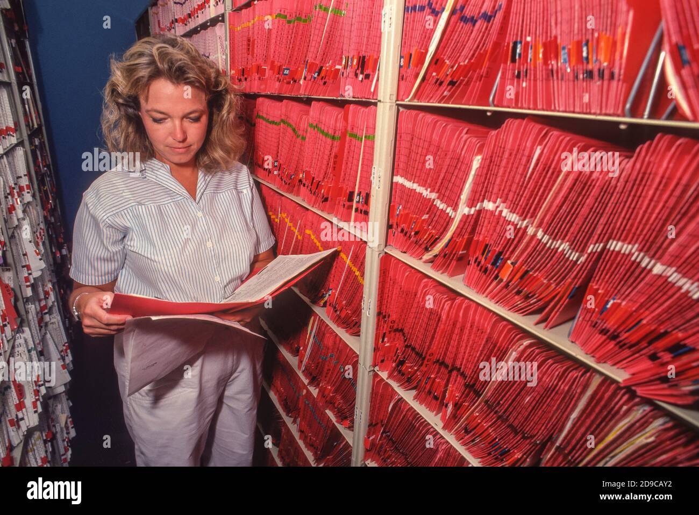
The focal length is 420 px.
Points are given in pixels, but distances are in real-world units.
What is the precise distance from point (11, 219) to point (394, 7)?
6.78ft

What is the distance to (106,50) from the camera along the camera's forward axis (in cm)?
355

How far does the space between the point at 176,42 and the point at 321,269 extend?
91cm

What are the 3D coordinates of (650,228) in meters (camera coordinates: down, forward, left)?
(-0.05, 0.68, -0.49)

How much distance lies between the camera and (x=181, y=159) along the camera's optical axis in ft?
4.62

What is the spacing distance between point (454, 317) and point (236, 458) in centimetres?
123

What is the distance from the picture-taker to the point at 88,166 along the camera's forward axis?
3.65 meters

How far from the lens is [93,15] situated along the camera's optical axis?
3395 millimetres

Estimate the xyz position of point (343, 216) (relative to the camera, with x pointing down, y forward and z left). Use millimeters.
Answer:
(-135, 1401, 21)

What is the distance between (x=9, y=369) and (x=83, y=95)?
2.67 meters

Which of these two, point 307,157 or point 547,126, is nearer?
point 547,126

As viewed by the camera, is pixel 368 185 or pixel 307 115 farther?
pixel 307 115

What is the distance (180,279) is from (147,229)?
187 millimetres

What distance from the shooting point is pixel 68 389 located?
2752 mm

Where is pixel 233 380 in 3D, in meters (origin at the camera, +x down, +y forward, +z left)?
(0.48, 1.65, 0.45)

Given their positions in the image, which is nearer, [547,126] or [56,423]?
[547,126]

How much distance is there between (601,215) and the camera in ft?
2.49

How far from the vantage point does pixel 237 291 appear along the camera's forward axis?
4.81 feet

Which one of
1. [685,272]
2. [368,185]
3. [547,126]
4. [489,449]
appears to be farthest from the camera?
[368,185]

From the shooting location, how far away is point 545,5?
2.56 feet

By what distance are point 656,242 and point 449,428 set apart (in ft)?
2.28

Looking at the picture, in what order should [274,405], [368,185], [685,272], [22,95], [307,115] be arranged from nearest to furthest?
[685,272] < [368,185] < [307,115] < [274,405] < [22,95]

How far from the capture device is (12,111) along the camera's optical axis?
92.4 inches
